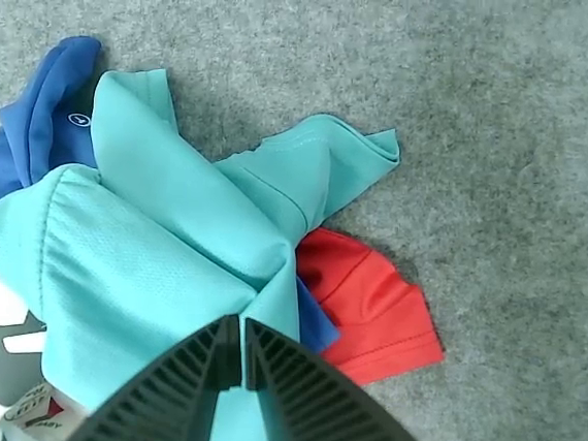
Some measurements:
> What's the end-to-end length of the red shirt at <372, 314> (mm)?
~82 mm.
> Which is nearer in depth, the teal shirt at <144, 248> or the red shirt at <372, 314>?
The teal shirt.
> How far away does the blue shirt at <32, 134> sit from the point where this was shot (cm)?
~23.5 cm.
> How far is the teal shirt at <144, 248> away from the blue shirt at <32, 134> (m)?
~0.113 m.
